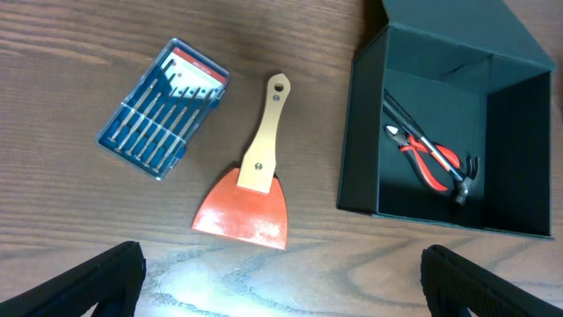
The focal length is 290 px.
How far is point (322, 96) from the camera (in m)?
0.332
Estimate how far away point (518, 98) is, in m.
0.333
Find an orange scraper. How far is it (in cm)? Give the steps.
Location: (243, 210)
Edge pixels: (238, 238), (275, 74)
Span in pixels = √((275 - 238)² + (238 - 74)²) = 168 px
Physical span ≈ 17.5 cm
Depth = focal length × physical span / span in pixels = 290 × 17.5 / 168 = 30.2 cm
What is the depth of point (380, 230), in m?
0.327
